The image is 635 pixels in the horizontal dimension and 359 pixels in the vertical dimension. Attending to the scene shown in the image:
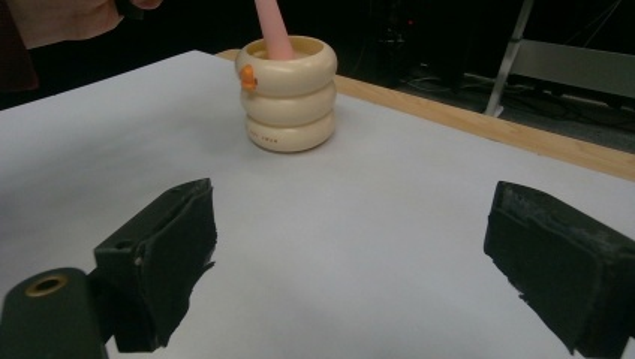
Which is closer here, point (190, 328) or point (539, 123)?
point (190, 328)

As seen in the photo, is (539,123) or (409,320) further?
(539,123)

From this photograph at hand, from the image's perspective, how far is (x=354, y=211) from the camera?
0.282 m

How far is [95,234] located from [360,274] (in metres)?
0.218

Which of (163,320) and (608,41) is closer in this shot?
(163,320)

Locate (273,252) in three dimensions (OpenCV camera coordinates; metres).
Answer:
(-0.033, 0.056, 0.250)

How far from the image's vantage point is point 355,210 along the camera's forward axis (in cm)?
28.3

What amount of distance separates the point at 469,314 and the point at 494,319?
0.015 meters

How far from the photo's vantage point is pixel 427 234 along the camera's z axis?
26.1 centimetres

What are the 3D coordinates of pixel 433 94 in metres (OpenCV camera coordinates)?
(0.658, -0.475, 1.834)

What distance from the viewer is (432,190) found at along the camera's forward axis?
0.301 meters

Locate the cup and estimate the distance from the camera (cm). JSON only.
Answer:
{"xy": [289, 93], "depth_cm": 30.4}

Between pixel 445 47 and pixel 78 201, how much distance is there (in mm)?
1790

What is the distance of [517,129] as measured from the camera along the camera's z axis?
41.5 cm

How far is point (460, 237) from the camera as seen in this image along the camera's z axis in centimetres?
25.7

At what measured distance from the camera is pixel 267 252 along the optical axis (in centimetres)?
25.0

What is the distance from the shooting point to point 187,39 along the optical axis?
2.731 ft

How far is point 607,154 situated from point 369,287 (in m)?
0.347
